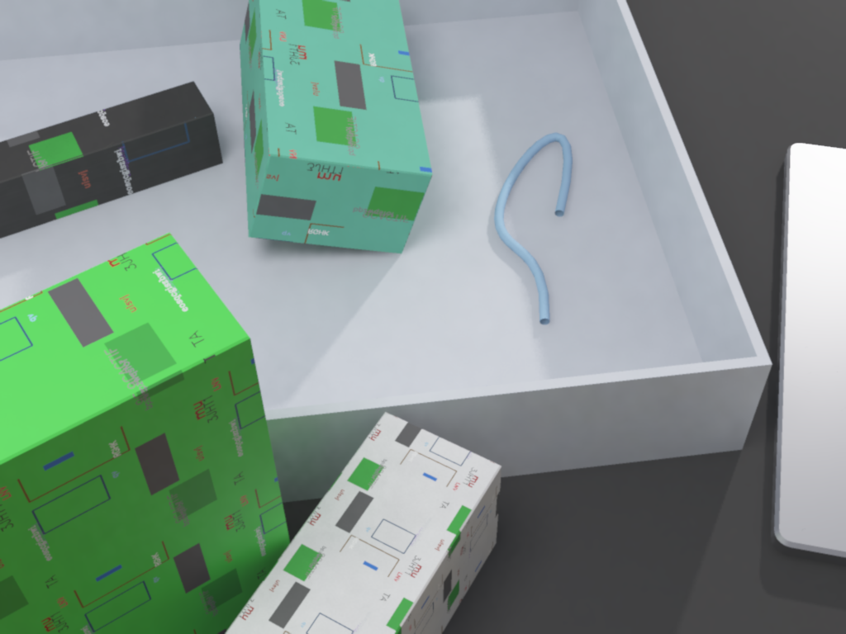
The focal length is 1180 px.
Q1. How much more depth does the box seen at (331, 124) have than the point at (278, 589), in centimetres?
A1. It's 17.8 centimeters farther away.

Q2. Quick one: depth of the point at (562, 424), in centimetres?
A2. Around 59.7 centimeters.

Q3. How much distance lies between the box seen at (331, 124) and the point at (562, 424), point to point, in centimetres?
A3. Roughly 22.5 centimeters.

